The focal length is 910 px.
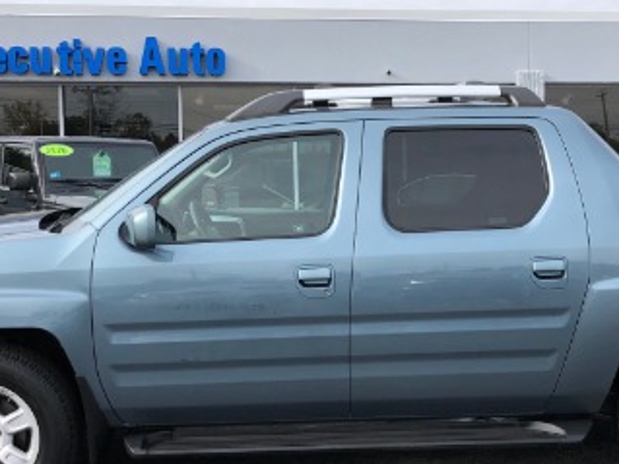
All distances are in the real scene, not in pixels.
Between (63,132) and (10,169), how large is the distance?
5232mm

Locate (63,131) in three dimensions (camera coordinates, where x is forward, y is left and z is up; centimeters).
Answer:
(1519, 401, 164)

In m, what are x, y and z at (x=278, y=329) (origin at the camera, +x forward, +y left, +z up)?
(3.97, 0.13, -0.42)

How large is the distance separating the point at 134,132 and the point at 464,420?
1182 cm

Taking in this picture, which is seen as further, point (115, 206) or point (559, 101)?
point (559, 101)

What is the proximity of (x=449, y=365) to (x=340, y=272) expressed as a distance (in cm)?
65

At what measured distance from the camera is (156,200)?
4.12 m

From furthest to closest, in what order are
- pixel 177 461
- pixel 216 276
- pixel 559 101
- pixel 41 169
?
pixel 559 101 → pixel 41 169 → pixel 177 461 → pixel 216 276

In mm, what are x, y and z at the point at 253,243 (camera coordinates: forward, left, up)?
(4024, 246, -52)

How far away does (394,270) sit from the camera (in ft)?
13.0

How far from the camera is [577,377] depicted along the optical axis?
13.2 ft

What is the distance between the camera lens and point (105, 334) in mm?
3981

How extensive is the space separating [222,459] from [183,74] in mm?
10684

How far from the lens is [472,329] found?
397 cm

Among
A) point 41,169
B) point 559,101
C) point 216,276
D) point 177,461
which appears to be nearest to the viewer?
point 216,276

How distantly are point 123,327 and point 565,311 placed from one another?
1942 millimetres

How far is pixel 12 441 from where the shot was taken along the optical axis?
13.4 feet

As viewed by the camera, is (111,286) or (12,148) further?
(12,148)

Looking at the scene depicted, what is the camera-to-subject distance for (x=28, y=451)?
4.11 meters

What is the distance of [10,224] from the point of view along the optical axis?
4.63 meters

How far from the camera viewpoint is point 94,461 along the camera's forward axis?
4.13 m

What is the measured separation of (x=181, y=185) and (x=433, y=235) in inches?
45.6

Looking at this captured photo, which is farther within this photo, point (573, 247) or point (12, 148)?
point (12, 148)
